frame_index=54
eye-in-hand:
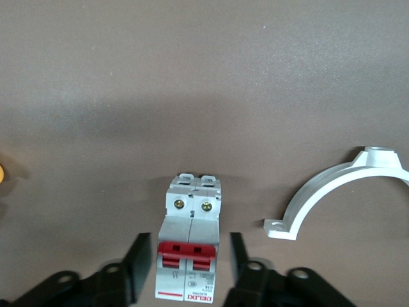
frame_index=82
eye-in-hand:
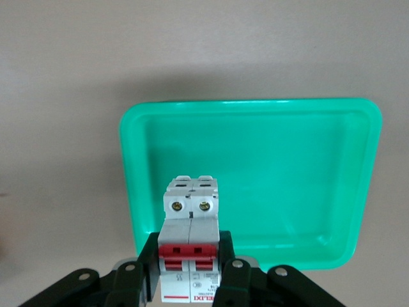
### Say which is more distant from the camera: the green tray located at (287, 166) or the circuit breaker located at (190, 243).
the green tray

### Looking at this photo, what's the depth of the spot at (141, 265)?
118 millimetres

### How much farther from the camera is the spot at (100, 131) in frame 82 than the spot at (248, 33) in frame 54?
166 millimetres

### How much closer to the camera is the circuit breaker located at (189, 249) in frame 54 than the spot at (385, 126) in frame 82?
204 millimetres

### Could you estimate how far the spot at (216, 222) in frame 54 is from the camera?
160 millimetres

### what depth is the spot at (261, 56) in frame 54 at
176 millimetres

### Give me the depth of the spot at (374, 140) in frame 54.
187 millimetres

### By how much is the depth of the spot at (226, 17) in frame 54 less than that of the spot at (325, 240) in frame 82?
226 millimetres

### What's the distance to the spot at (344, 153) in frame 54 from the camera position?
190 millimetres

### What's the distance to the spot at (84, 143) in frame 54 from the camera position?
196 millimetres

